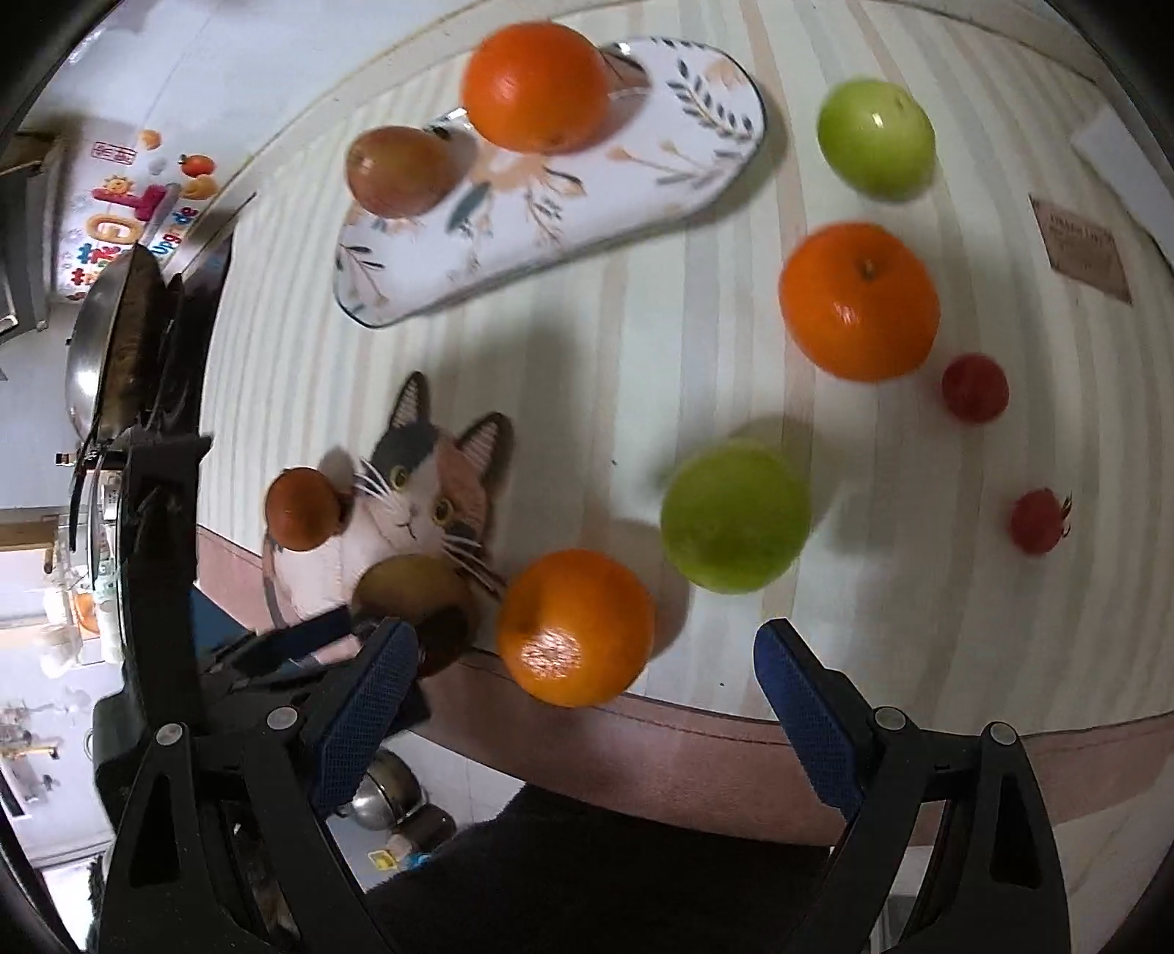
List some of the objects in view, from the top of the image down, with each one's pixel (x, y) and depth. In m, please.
- white floral tray: [686, 119], 0.171 m
- brown round fruit: [392, 172], 0.193 m
- orange fruit: [853, 298], 0.121 m
- cat-shaped plate: [425, 489], 0.247 m
- brown round fruit: [303, 510], 0.243 m
- green apple: [735, 515], 0.131 m
- orange fruit: [575, 628], 0.160 m
- metal pot: [388, 792], 1.310 m

